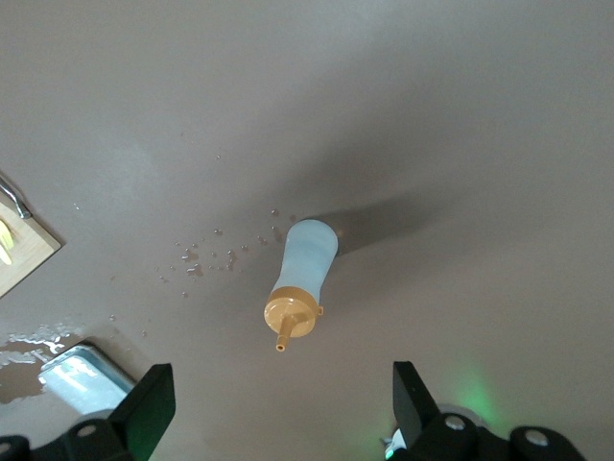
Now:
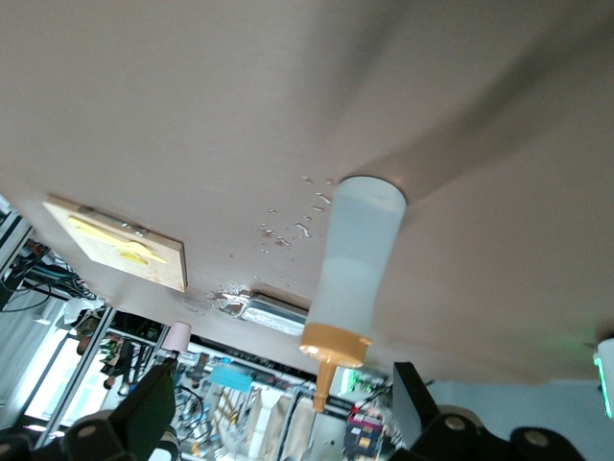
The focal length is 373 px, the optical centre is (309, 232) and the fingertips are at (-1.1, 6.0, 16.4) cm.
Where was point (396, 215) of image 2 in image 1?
[330, 256]
